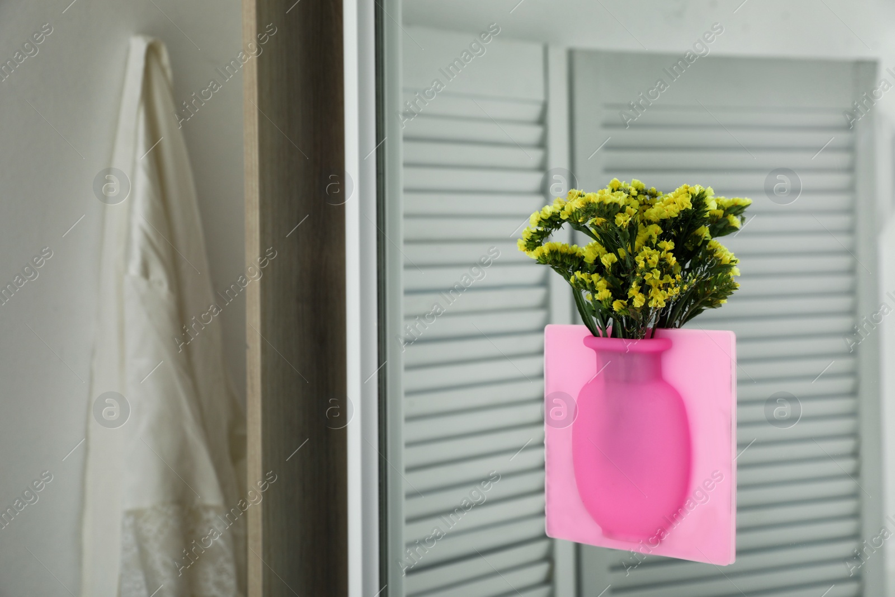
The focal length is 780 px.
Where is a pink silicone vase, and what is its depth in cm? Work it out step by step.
Position in the image: (631, 441)
Edge pixels: (624, 339), (636, 540)
Size in pixels = √((636 − 624)² + (540 − 339)²) = 201 px
Actual size ≈ 14.6 cm
Depth = focal length × actual size / size in pixels = 780 × 14.6 / 201 = 56.7 cm
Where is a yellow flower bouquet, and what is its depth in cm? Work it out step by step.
Position in the image: (640, 255)
Edge pixels: (520, 248), (735, 257)
Size in pixels = √((735 − 520)² + (257 − 248)²) = 215 px
Actual size ≈ 15.3 cm
Depth = focal length × actual size / size in pixels = 780 × 15.3 / 215 = 55.5 cm
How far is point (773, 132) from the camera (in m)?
0.583
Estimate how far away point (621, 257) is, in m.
0.563
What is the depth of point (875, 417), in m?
0.539
